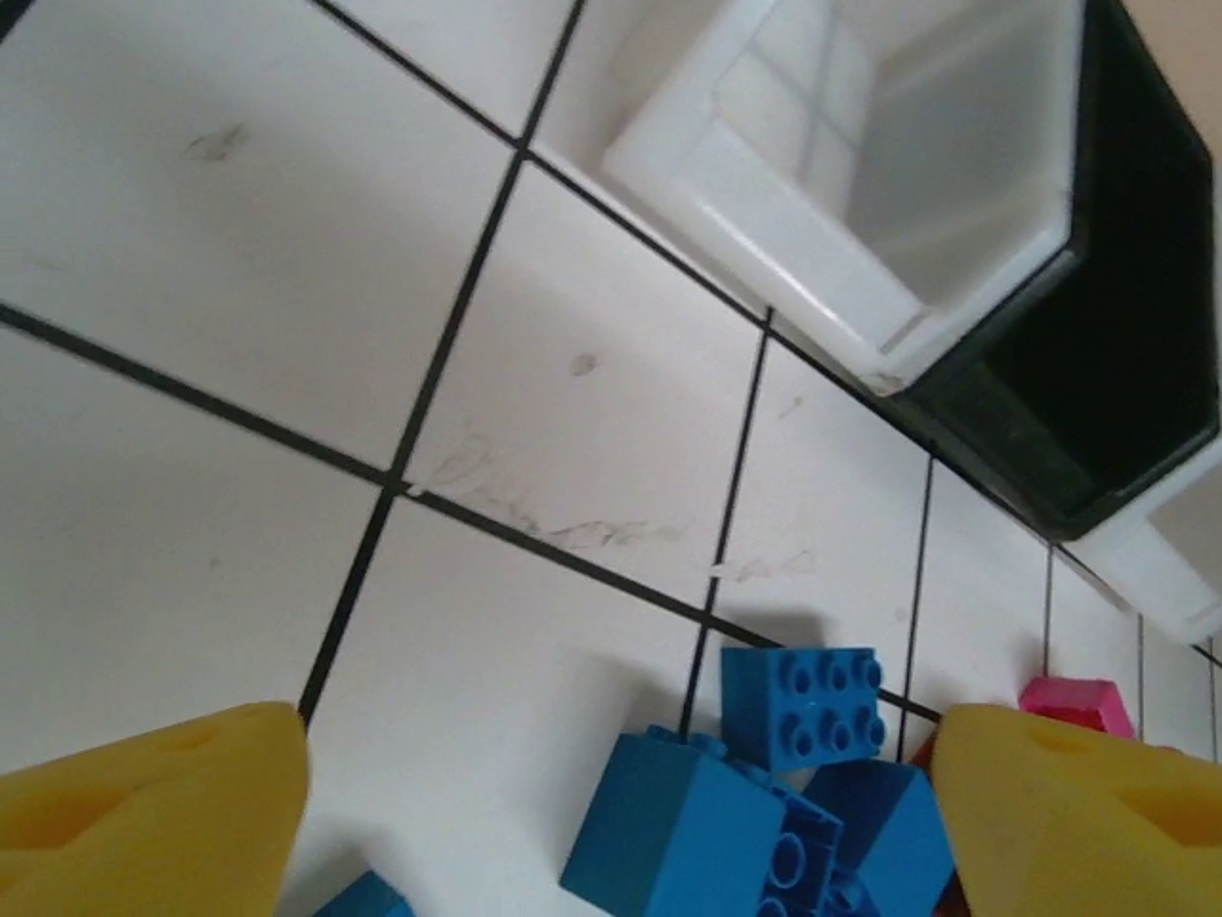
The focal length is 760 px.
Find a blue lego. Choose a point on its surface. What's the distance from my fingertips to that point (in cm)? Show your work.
Where the fingertips would meet: at (618, 738), depth ≈ 9.4 cm
Blue lego: at (799, 707), depth ≈ 20.7 cm
Forward = object depth − fingertip depth = 20.7 − 9.4 = 11.3 cm
Right of the fingertips ≈ 5.1 cm
Down from the fingertips ≈ 3.3 cm
Total distance = √(forward² + right² + down²) = √(11.3² + 5.1² + 3.3²) = 12.8 cm
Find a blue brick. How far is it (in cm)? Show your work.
Location: (676, 841)
Edge pixels: (594, 800), (768, 869)
Apparent size = √((768 − 594)² + (869 − 800)²) = 187 px
Real size ≈ 4.4 cm
Depth = focal length × real size / apparent size = 760 × 4.4 / 187 = 17.9 cm
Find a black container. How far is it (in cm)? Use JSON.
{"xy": [1131, 310], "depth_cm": 32.5}
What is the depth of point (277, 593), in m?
0.152
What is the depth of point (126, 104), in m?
0.149
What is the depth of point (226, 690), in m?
0.144
